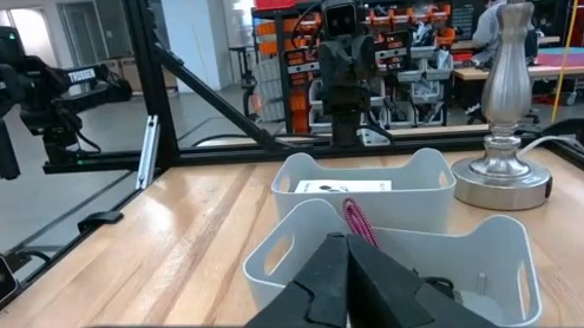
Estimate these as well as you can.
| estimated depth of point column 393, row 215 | 41.9 cm |
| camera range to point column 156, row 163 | 75.7 cm |
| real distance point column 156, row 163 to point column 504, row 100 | 60.8 cm |
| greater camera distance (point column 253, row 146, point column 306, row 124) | point column 306, row 124 |
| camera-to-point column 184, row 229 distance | 52.1 cm |
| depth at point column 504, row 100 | 47.7 cm |
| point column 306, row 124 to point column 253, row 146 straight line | 188.9 cm |
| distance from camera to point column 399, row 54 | 213.3 cm |
